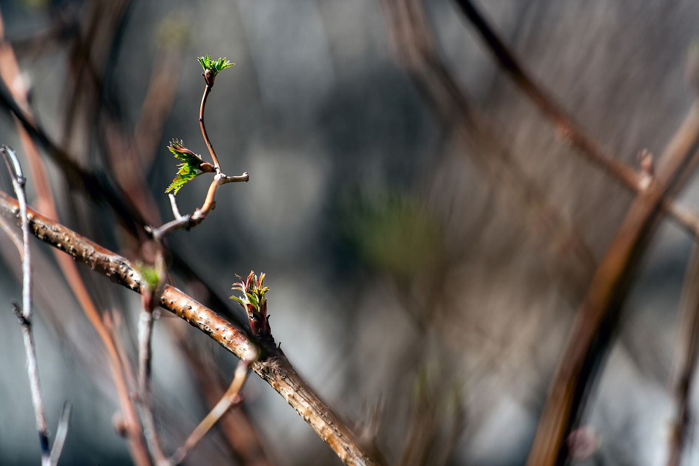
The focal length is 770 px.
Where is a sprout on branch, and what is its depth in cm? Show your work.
Position in the image: (254, 301)
Opposite edges: (250, 271), (261, 334)
Apparent size = sqrt((261 - 250)^2 + (334 - 271)^2) = 64 px
Actual size: about 2.1 cm
Depth = focal length * actual size / apparent size = 770 * 2.1 / 64 = 25.3 cm
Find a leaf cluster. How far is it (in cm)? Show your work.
Position in the image: (187, 166)
Opposite edges: (176, 194), (182, 141)
Apparent size = sqrt((182 - 176)^2 + (194 - 141)^2) = 53 px
Actual size: about 1.7 cm
Depth = focal length * actual size / apparent size = 770 * 1.7 / 53 = 24.7 cm
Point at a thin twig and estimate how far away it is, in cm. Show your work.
Position in the image: (214, 413)
Opposite edges: (175, 464), (251, 361)
Apparent size = sqrt((251 - 175)^2 + (464 - 361)^2) = 128 px
Actual size: about 4.6 cm
Depth = focal length * actual size / apparent size = 770 * 4.6 / 128 = 27.7 cm
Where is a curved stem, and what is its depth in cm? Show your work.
Position in the image: (204, 129)
Opposite edges: (206, 84), (216, 172)
Apparent size = sqrt((216 - 206)^2 + (172 - 84)^2) = 89 px
Actual size: about 2.8 cm
Depth = focal length * actual size / apparent size = 770 * 2.8 / 89 = 24.2 cm
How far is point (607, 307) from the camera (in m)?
0.279
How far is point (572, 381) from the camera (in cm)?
27.5
